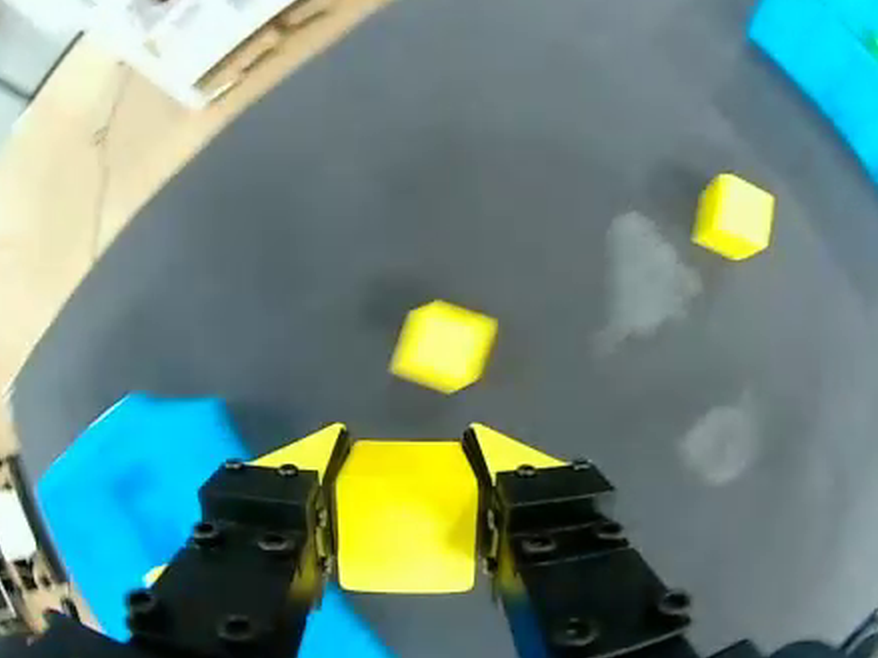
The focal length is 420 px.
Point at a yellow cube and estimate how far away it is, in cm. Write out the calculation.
Position in the image: (447, 341)
Edges: (401, 332), (484, 360)
Size in the image = sqrt((484 - 401)**2 + (360 - 332)**2) = 88 px
Real size ~ 3.9 cm
Distance = focal length * real size / size in the image = 420 * 3.9 / 88 = 18.6 cm
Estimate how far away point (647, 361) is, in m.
0.183
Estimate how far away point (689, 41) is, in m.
0.206
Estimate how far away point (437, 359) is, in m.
0.181
